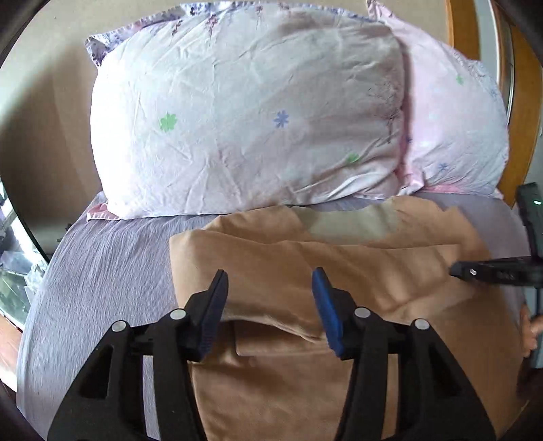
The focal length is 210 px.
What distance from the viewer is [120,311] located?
175 millimetres

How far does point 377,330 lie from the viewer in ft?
0.21

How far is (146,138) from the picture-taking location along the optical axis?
0.711 ft

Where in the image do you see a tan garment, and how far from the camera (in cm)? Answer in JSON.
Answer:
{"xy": [305, 271], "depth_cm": 19.7}

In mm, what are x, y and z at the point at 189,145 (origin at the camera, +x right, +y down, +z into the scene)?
(-96, -90, 224)

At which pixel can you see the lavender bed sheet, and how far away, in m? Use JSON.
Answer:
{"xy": [102, 271], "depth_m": 0.213}

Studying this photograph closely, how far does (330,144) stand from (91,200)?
62.3 cm

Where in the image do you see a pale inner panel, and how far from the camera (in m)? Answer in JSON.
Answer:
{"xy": [350, 224], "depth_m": 0.283}

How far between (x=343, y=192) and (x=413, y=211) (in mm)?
132

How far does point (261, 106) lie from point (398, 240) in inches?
9.77

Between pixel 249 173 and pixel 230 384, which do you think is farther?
pixel 249 173

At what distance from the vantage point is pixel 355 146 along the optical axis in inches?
10.41

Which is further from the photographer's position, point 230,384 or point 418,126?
point 418,126

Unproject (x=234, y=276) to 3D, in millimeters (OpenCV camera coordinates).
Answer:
(-31, 47, 172)

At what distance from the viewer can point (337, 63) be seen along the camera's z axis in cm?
20.3

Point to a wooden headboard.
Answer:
(523, 142)

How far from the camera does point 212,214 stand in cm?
29.2

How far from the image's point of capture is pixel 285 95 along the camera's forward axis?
8.39 inches

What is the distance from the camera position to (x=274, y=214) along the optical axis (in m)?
0.28

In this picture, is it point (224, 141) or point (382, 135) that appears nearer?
point (224, 141)

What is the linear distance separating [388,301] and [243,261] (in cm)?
15.7
